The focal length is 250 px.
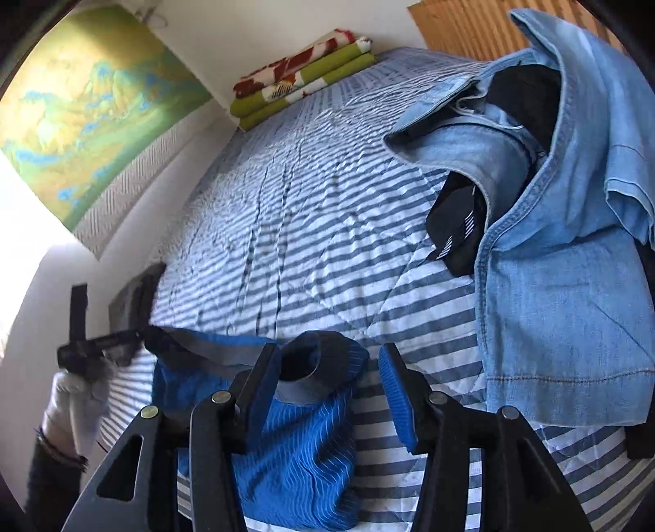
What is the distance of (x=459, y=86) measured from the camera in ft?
0.523

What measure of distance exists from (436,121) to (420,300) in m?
0.180

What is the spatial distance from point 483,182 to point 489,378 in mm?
132

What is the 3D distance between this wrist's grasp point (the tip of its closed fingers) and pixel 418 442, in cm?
7.6

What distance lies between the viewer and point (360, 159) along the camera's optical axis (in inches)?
14.72

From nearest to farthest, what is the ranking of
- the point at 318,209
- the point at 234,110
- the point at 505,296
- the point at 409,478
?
the point at 409,478, the point at 505,296, the point at 318,209, the point at 234,110

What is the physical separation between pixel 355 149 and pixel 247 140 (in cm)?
95.4

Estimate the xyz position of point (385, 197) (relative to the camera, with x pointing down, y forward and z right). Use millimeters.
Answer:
(-108, 297, 71)

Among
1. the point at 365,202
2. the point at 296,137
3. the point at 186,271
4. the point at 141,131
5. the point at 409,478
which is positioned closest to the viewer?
the point at 409,478

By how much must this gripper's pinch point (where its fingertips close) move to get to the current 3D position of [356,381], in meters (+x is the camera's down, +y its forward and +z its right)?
(0.041, 0.059, 0.021)

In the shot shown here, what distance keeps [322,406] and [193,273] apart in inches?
17.34

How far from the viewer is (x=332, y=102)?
0.745 m

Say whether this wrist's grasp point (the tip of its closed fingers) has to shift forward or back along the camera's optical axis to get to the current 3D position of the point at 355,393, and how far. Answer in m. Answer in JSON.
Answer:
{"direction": "forward", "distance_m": 0.063}

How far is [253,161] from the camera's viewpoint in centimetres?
70.5

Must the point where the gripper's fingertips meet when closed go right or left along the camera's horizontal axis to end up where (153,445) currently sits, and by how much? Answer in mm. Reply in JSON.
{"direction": "left", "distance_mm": 50}

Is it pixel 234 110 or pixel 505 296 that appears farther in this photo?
pixel 234 110

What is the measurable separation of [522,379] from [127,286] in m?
0.866

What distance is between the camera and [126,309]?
519mm

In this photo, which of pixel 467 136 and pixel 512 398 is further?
pixel 467 136

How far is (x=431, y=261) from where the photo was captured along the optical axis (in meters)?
0.217

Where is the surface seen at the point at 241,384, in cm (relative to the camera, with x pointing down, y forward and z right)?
(3.7, 8.3, -3.2)

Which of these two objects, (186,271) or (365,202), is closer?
(365,202)

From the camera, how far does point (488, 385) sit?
131 mm

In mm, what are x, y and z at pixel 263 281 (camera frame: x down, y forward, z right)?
(-3, 339, -90)

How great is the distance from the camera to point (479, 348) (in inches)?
6.23

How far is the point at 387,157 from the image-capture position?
0.341 m

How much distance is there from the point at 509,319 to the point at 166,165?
1378 millimetres
